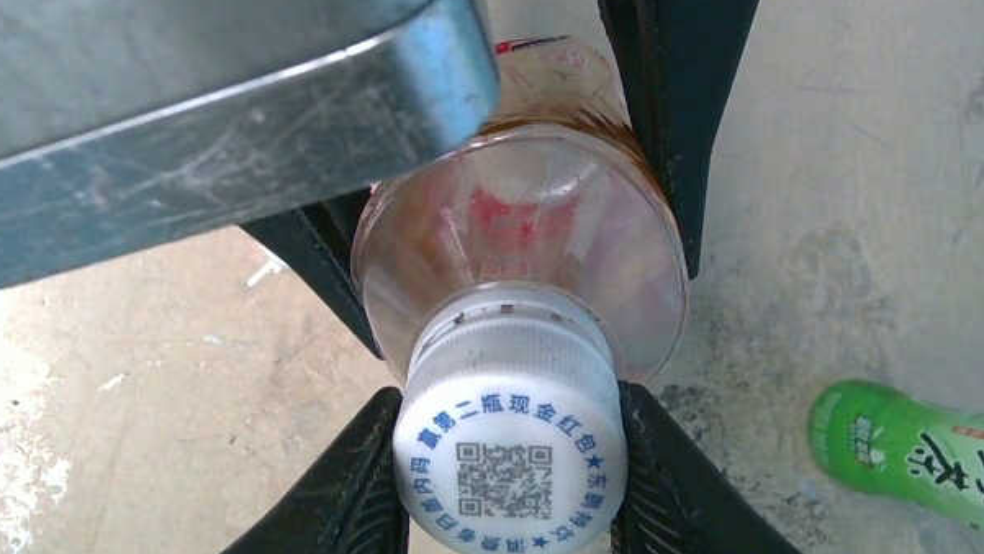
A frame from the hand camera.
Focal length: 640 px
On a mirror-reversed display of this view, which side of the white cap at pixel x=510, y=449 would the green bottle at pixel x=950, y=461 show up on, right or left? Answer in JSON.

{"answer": "left"}

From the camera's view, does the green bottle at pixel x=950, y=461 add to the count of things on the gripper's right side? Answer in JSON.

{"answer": "yes"}

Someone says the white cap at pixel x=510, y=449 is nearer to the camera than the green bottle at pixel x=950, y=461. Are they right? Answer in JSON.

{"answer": "yes"}

